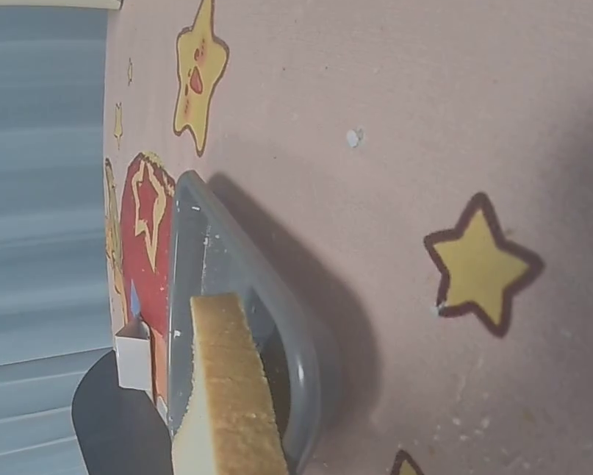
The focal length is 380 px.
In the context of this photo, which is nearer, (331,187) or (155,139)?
(331,187)

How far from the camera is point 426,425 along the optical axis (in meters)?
0.064

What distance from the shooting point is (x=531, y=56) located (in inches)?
1.90

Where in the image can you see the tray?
(299,344)

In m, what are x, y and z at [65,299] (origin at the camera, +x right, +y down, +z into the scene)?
(-0.633, 0.151, 0.929)

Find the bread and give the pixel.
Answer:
[238, 447]

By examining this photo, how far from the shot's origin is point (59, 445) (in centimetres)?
111.7

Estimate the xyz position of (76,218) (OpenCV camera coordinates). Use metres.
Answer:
(-0.535, -0.065, 0.856)

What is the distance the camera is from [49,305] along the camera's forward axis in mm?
907

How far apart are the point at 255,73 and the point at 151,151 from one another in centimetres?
13.2

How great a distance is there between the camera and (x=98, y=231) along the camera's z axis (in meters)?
0.907

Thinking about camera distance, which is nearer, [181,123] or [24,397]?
[181,123]

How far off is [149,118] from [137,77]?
0.052 metres

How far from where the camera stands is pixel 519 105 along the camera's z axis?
50mm

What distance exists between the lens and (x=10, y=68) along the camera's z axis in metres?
0.638

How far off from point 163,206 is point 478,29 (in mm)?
178

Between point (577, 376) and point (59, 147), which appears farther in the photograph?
point (59, 147)

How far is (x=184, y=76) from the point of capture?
0.160 m

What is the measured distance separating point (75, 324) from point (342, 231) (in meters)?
1.112
